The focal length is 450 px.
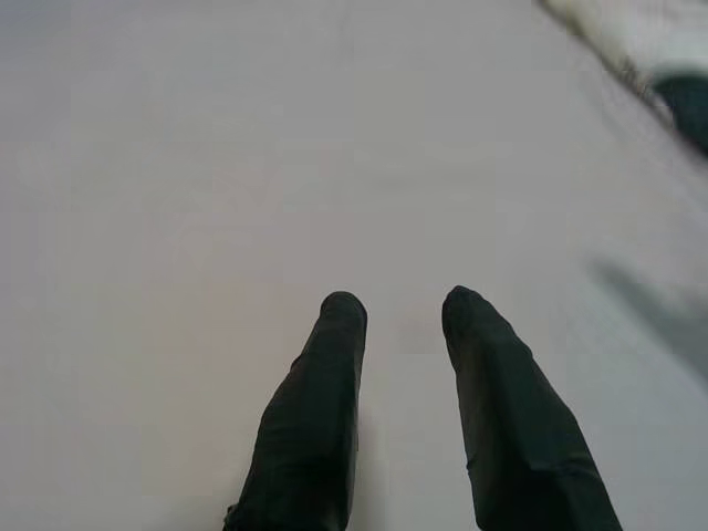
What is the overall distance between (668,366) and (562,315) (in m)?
0.057

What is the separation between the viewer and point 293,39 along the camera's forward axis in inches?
19.81

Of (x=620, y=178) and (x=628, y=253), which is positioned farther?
(x=620, y=178)

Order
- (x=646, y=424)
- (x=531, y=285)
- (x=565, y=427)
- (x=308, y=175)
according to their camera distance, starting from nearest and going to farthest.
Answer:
(x=565, y=427), (x=646, y=424), (x=531, y=285), (x=308, y=175)

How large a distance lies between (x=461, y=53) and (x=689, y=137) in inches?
9.66

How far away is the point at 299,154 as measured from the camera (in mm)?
349

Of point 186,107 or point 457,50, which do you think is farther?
point 457,50

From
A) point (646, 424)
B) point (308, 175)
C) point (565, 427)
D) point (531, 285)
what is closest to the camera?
point (565, 427)

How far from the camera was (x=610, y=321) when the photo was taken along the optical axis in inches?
10.07

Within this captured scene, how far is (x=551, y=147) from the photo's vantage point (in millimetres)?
386

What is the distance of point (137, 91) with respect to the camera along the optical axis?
0.398 m

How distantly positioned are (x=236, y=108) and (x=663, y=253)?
0.345 m

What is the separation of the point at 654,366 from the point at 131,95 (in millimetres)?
435

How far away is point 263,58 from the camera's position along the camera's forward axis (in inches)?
18.30

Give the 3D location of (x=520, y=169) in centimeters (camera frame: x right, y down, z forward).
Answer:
(12.9, -7.5, 35.8)

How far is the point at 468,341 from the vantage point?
83 millimetres

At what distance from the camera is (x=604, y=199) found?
1.111 feet

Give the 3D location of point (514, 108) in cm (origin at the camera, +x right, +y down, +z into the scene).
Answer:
(15.0, -14.8, 43.0)

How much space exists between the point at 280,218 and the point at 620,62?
469 millimetres

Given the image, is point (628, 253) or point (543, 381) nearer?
point (543, 381)

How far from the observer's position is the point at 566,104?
0.445 m

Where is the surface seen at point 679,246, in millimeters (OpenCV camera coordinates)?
(219, -12, 306)

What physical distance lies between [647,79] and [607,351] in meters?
0.399
